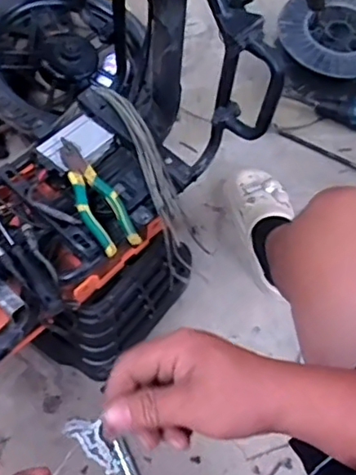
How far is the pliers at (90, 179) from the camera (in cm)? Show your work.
Opposite edges: (64, 138), (132, 245)
True size across the line of sight ~ 18.1 cm
Apparent size = sqrt((132 - 64)**2 + (245 - 138)**2) = 127 px
Focal length ~ 570 px
Depth = focal length * true size / apparent size = 570 * 18.1 / 127 = 81.2 cm
